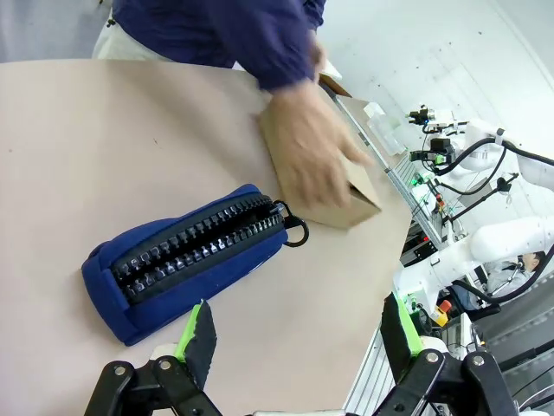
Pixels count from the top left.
- Answer this for the image: the surface at (x=469, y=66) closer to the camera than the surface at (x=251, y=339)? Return a boolean.
- False
- distance from camera to the surface at (x=255, y=172)? I need it in metres. Answer in a sentence.
- I'd say 0.508 m.
- How far off is the surface at (x=251, y=339) from the surface at (x=340, y=61)? I need it in metres. Tell me briefly.
- About 3.433 m, straight-line.
- how far apart the surface at (x=469, y=66) and the surface at (x=28, y=171)
I need it in metres. Tell me briefly.
- approx 3.508 m
- What distance is the surface at (x=340, y=61) from the camera at? I need it in metres. Tell me briefly.
- 3.156 m.
- From where the camera sits, does the surface at (x=46, y=131) lie nearer than the surface at (x=388, y=186)? Return a boolean.
- True
